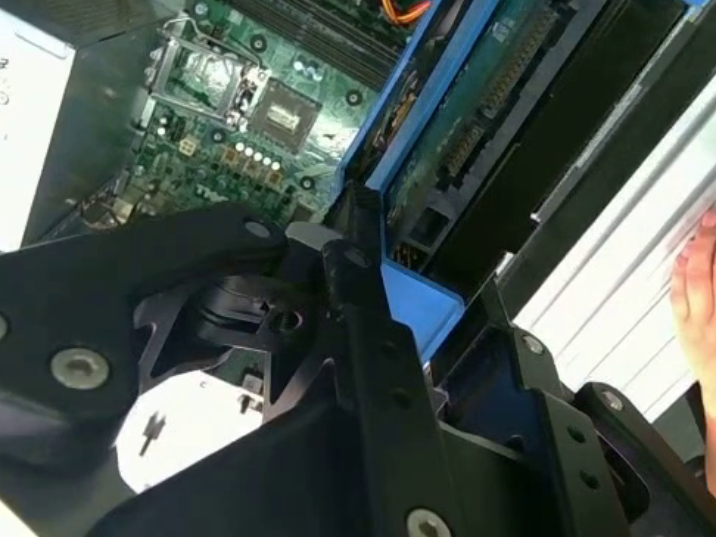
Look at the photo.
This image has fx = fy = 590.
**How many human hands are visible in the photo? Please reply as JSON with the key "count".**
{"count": 1}

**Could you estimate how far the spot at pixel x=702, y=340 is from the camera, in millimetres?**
487

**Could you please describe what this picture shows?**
A black robotic gripper reaches into an open computer case with a green circuit board and blue plastic parts, while a person's hand rests on a white surface at the right.

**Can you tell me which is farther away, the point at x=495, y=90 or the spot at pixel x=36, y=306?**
point at x=495, y=90

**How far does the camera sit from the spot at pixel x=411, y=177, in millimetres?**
139

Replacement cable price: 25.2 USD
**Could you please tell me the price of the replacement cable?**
The replacement cable costs 25.2 USD.

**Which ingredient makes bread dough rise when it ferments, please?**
Yeast

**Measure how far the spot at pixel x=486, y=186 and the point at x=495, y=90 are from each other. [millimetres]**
19

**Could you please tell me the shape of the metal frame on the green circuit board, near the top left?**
The metal frame is roughly rectangular.

